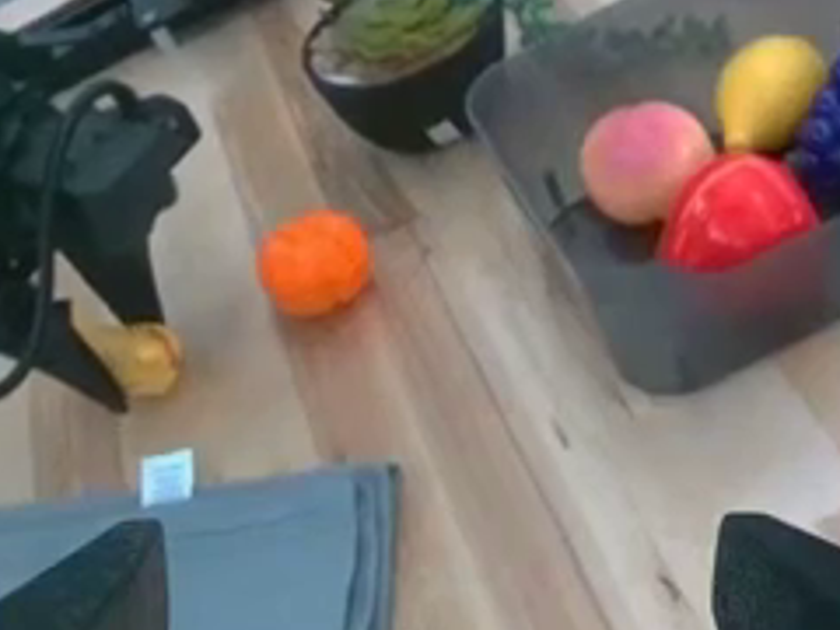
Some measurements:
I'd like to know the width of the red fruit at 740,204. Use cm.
Around 5.2 cm
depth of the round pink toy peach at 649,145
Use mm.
Around 455 mm
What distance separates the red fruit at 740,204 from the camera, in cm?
Around 40.3 cm
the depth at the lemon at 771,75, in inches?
Around 17.9 in
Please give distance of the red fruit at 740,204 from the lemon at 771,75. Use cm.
Around 8.5 cm
